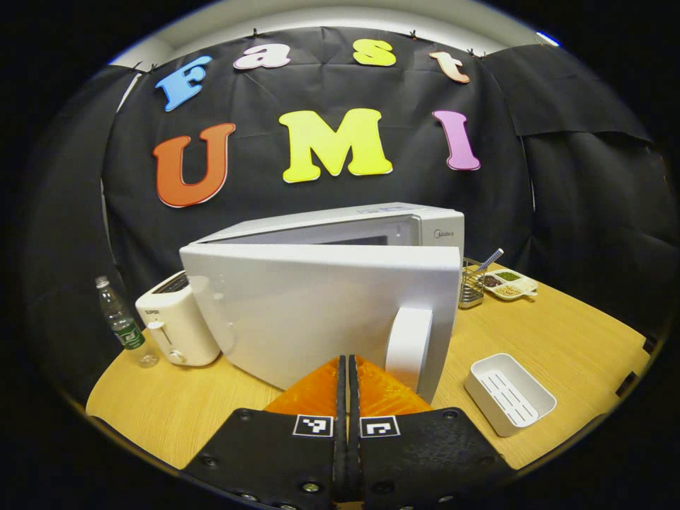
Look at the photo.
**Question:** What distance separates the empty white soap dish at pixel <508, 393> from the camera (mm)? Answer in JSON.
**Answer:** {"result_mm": 178}

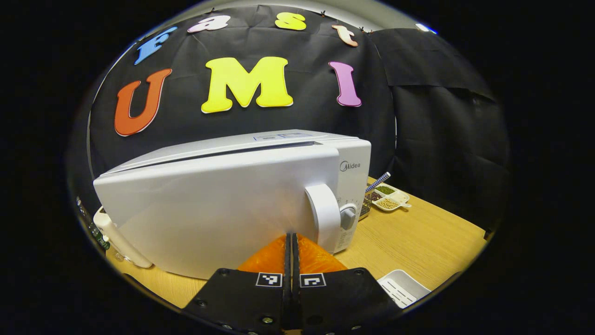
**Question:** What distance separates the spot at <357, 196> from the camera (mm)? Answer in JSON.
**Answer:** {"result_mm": 179}

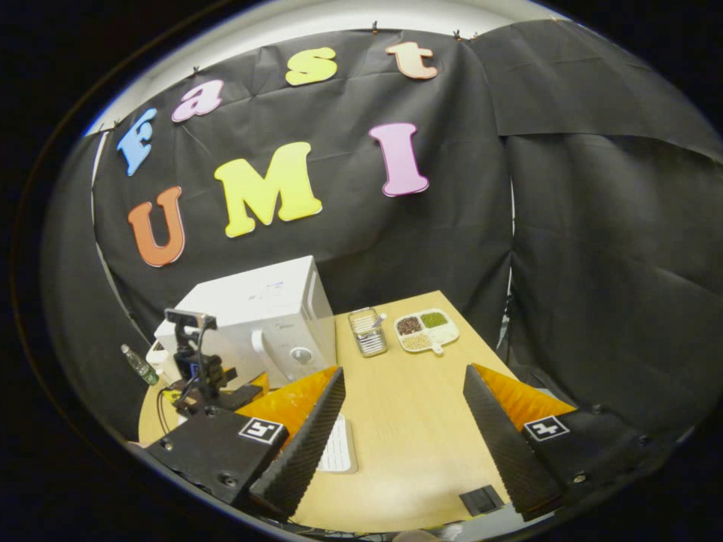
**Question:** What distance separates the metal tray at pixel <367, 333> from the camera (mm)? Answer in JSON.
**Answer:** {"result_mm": 606}

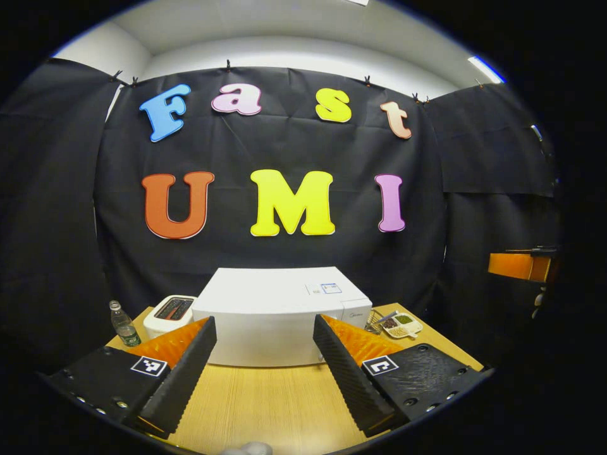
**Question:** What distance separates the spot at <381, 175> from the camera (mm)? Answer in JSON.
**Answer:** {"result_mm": 830}

